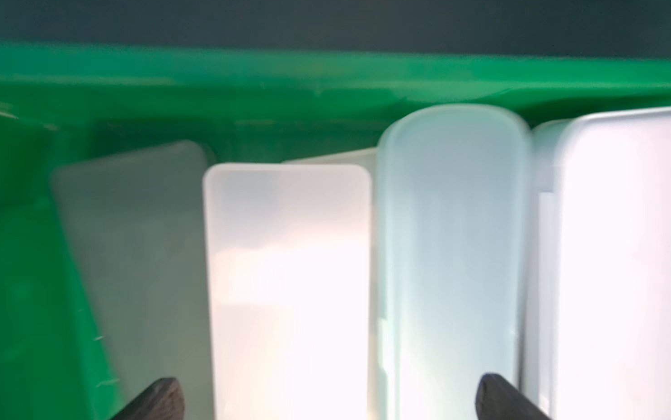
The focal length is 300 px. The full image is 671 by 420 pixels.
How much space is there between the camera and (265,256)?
134mm

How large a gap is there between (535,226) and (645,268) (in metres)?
0.066

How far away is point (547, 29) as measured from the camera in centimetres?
19.4

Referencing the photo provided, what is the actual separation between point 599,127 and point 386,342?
0.146 metres

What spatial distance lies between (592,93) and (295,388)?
0.200 meters

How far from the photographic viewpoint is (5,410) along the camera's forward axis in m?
0.125

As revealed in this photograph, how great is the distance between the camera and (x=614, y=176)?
0.155m

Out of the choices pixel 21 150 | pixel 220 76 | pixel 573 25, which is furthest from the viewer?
pixel 573 25

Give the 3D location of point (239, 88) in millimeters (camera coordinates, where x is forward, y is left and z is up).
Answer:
(122, 40, 47)

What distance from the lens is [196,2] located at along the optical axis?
15.7 cm

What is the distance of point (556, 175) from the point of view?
15.1 cm

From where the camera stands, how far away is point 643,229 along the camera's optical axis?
162 mm

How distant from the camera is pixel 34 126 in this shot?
0.142m

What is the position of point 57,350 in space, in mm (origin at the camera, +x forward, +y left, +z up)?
(154, 141, -66)

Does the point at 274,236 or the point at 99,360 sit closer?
the point at 274,236

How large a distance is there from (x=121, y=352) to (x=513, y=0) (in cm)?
29.0

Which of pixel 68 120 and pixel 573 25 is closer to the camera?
pixel 68 120

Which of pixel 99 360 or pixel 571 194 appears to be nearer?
pixel 571 194

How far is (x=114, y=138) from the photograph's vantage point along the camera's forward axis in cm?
16.0

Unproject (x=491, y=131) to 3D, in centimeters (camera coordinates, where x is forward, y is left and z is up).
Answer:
(14.8, -7.6, 3.6)

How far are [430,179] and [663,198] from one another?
0.426 feet

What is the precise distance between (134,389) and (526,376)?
211mm

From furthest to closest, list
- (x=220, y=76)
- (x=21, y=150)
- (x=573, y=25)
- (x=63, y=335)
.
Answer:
(x=573, y=25) > (x=63, y=335) > (x=21, y=150) > (x=220, y=76)
